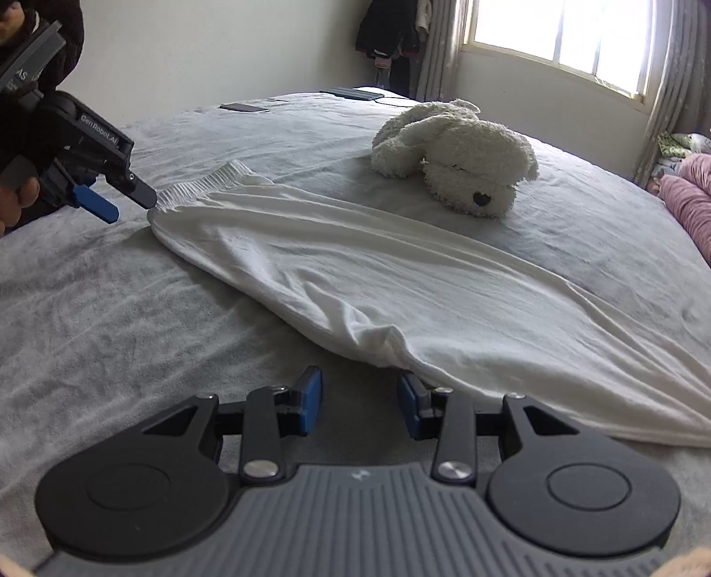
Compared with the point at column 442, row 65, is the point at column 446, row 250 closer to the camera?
yes

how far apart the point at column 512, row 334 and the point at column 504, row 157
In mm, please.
221 mm

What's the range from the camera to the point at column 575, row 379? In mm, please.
166 mm

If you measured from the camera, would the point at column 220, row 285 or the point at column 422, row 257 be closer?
the point at column 220, row 285

